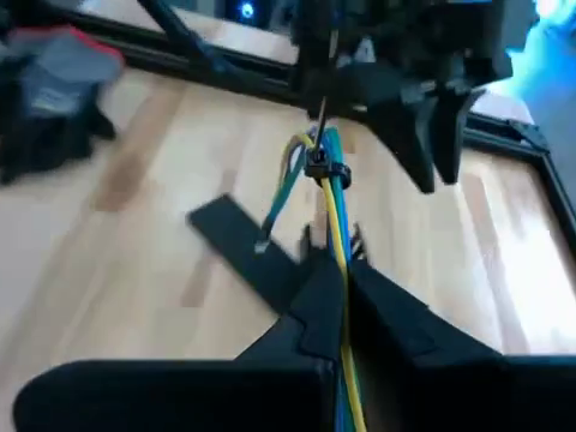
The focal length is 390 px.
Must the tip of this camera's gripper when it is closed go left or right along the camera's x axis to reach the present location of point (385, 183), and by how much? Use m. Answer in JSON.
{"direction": "right", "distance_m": 0.101}

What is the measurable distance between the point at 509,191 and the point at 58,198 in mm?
527

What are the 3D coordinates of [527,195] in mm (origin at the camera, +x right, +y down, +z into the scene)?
(326, -29, 505)

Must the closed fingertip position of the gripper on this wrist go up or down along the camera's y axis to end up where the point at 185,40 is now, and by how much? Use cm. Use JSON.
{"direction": "up", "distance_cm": 18.2}

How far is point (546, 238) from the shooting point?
1.519ft

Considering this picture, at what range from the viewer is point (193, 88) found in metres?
0.51

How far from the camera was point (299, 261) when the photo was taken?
38.5cm

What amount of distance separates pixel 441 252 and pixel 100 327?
0.34 metres

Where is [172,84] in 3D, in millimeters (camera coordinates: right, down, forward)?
(-145, -166, 504)

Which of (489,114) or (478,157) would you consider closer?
(478,157)

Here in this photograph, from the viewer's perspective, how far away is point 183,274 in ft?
1.16

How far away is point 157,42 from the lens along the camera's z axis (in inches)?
20.25

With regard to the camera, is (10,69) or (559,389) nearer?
(559,389)

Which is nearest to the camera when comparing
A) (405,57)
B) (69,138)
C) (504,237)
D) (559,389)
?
(559,389)

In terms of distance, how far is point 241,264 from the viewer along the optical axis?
14.52 inches

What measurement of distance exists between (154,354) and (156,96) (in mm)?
312

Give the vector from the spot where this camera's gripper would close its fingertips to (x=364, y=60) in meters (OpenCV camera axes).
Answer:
(0.027, -0.112, 0.124)

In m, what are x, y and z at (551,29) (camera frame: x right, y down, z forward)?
(2.093, -1.485, 2.920)

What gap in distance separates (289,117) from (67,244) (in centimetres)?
29.2

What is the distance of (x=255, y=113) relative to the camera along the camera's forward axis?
501mm

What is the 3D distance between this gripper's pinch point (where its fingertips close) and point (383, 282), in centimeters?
2.1

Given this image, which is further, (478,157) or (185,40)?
(478,157)

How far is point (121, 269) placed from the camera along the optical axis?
13.67 inches

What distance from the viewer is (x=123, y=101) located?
1.540ft

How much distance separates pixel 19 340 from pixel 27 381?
32mm

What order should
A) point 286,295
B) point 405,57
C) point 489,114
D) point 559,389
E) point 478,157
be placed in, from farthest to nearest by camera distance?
point 489,114 > point 478,157 > point 286,295 > point 405,57 > point 559,389

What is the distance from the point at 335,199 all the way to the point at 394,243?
12.67 inches
